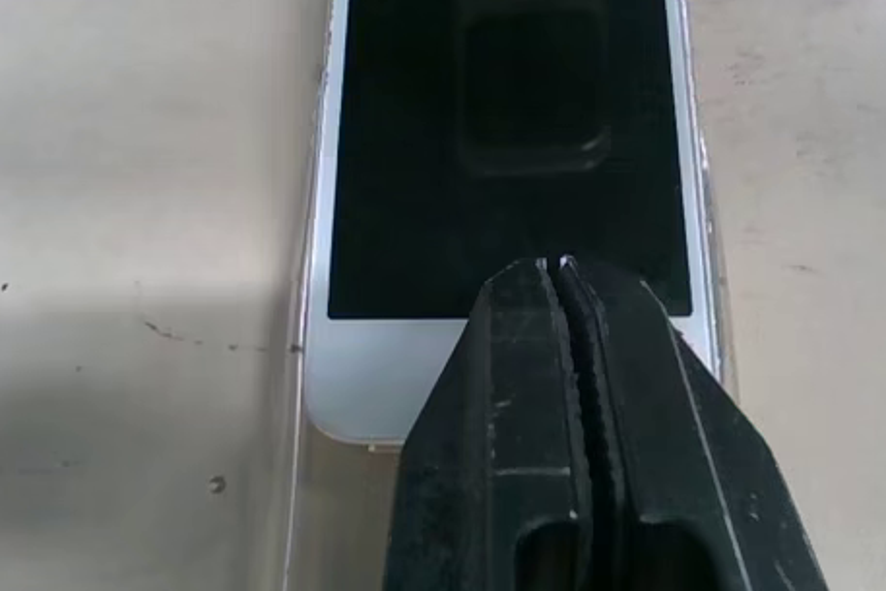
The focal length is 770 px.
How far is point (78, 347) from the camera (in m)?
0.104
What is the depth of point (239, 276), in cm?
10.7
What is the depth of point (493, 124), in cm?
11.1
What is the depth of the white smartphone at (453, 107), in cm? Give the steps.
Actual size ~ 5.5 cm
Edge pixels: (318, 119), (691, 87)
Size in the image = sqrt((691 - 318)**2 + (119 - 87)**2) = 374 px
Distance from the camera = focal length * actual size / size in the image = 770 * 5.5 / 374 = 11.3 cm
